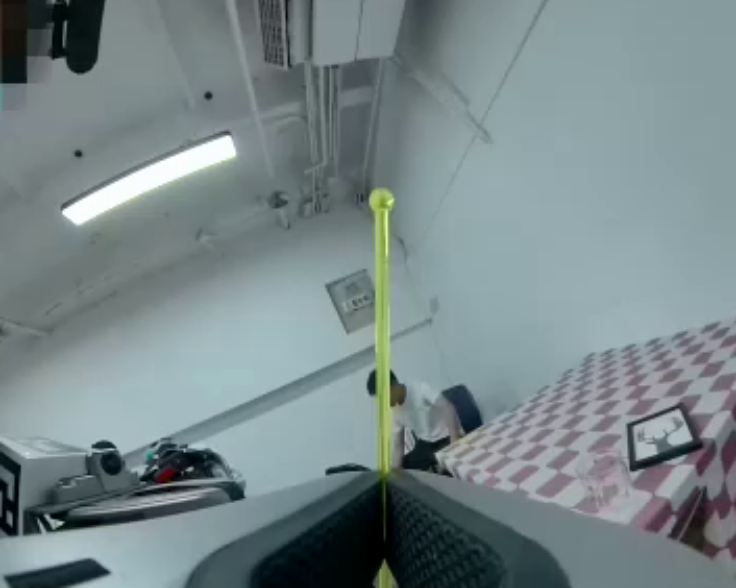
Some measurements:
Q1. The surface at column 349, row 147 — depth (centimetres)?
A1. 290.3 centimetres

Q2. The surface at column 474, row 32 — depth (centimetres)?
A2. 130.6 centimetres

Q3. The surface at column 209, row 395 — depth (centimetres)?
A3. 281.9 centimetres

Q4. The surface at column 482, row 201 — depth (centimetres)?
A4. 187.0 centimetres

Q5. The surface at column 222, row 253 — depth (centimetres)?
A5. 322.4 centimetres

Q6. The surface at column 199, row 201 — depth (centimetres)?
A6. 282.1 centimetres

